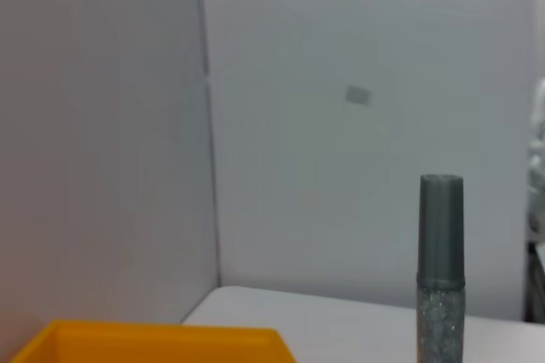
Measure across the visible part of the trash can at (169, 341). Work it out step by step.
Physical size ≈ 19.0 cm
Opposite edges: (31, 341), (282, 341)
Size in the image = 282 − 31 = 251 px
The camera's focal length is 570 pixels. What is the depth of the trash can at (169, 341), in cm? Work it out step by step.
Distance from the camera = focal length × physical size / size in the image = 570 × 19.0 / 251 = 43.1 cm
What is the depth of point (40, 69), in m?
0.45
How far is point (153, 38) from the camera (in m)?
0.62
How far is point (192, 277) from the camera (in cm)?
72.1
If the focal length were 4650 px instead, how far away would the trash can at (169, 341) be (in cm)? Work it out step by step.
Distance from the camera = focal length × physical size / size in the image = 4650 × 19.0 / 251 = 352.0 cm
